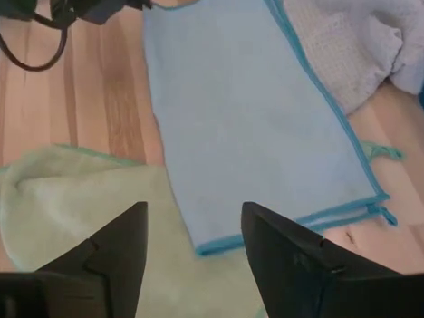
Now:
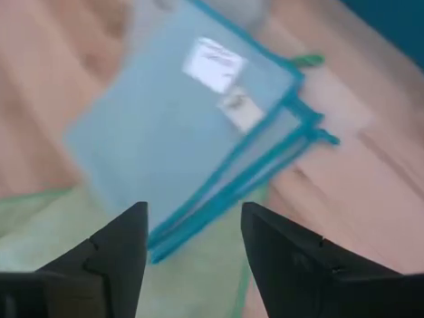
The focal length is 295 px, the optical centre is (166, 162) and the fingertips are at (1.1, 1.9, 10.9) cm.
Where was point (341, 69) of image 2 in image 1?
[413, 171]
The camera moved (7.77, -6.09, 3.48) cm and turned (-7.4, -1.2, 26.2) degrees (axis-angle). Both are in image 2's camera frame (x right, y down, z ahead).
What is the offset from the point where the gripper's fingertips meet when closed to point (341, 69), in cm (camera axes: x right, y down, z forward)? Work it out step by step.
Match in image 1: (413, 171)
Lens distortion: small
Corrected for the turn = (413, 171) rotated by (7.4, 1.2, -26.2) degrees = (400, 17)
Disparity in x = 400 - 341 = 59 px
Pixels from centre = 400 - 166 = 234 px
Depth = (focal length · move right - pixels from centre · move ahead) / disparity = (295 · 7.77 - 234 · 3.48) / 59 = (2292.15 - 814.32) / 59 = 1477.83 / 59 = 25.0 cm
Right of the camera = (x - centre x) · depth / focal length = (341 - 166) · 25.0 / 295 = 14.8 cm
Down from the camera = (y - centre y) · depth / focal length = (69 - 162) · 25.0 / 295 = -7.9 cm
Offset = (right, down, depth) - fingertips = (14.8, -7.9, 25.0) - (1.1, 1.9, 10.9) = (13.7, -9.8, 14.1) cm
Between the fingers? no
